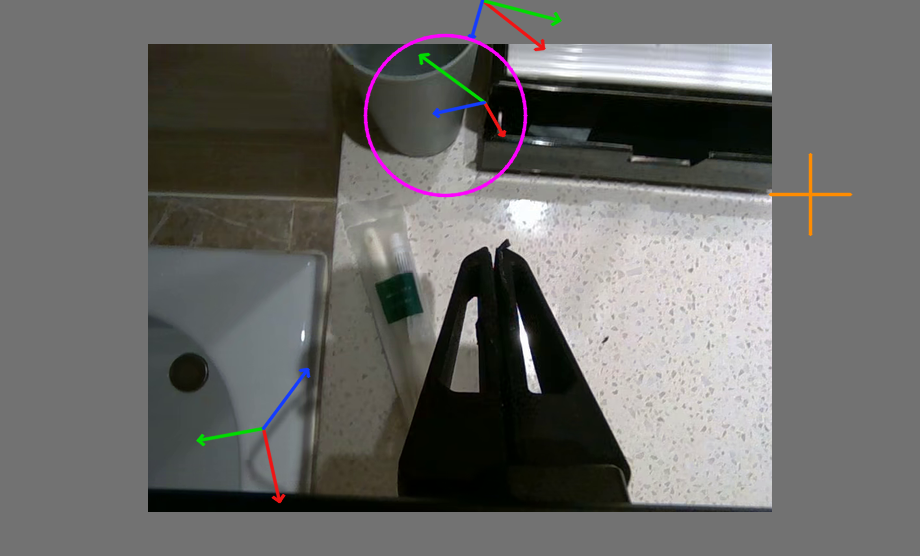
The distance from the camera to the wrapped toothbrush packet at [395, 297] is 10.8 in.
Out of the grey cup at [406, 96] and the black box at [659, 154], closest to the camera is the grey cup.
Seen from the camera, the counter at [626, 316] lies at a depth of 11.4 in.
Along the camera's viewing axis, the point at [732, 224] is 11.8 in out.
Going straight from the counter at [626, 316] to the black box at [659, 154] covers 4.2 in.
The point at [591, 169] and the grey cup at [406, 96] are 5.3 in apart.
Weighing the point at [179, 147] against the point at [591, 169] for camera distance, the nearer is the point at [591, 169].
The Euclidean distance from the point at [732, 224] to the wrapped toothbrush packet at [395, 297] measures 9.5 in.
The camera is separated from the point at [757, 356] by 11.3 in.
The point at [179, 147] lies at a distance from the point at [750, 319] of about 19.9 in.
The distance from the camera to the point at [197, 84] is 11.5 in.
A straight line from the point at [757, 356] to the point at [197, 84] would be 16.9 in long.
